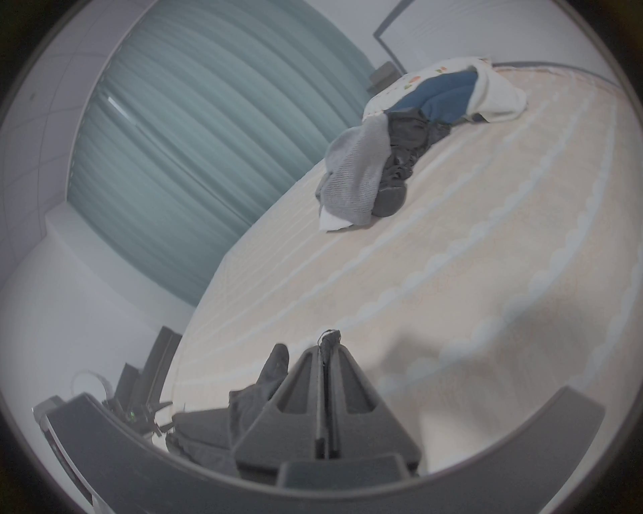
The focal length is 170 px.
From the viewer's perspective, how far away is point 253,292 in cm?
42.7

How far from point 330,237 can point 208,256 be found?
6.384ft

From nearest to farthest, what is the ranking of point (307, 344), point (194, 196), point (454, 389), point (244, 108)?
point (454, 389)
point (307, 344)
point (244, 108)
point (194, 196)

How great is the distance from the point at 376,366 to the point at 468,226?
16.4cm

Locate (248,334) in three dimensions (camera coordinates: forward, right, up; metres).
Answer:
(0.316, -0.145, -0.155)

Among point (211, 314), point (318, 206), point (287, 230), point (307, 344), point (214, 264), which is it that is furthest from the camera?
point (214, 264)

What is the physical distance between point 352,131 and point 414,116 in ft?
0.416

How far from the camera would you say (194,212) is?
1454 millimetres

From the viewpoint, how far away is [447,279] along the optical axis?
0.136 m

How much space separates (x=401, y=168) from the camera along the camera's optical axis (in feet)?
0.836

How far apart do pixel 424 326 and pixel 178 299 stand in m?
2.754

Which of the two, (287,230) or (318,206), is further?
(287,230)

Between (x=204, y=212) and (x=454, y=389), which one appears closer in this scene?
(x=454, y=389)

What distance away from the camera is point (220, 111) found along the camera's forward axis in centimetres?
98.9

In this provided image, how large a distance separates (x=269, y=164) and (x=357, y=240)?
1375mm

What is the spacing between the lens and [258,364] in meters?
0.239

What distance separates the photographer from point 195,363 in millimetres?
435

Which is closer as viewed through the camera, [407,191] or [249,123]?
[407,191]

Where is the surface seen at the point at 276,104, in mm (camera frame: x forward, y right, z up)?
(1047, -345, 1172)

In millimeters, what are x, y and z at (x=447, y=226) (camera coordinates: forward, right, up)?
(164, 139, 34)

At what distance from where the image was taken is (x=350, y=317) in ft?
0.614

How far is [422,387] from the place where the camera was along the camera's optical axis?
0.328 ft

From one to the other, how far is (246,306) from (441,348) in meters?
0.407
